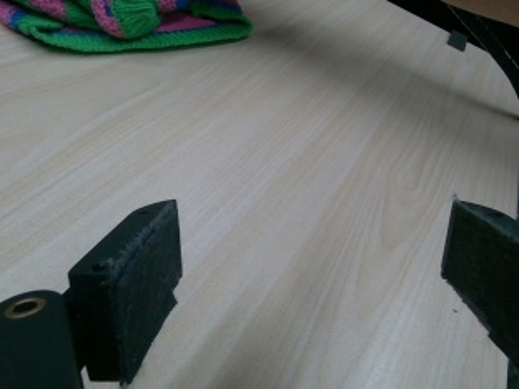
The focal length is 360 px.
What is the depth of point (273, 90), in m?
0.246
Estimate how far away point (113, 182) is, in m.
0.164
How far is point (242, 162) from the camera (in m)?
0.195
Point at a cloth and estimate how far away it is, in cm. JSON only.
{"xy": [79, 25], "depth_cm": 21.7}
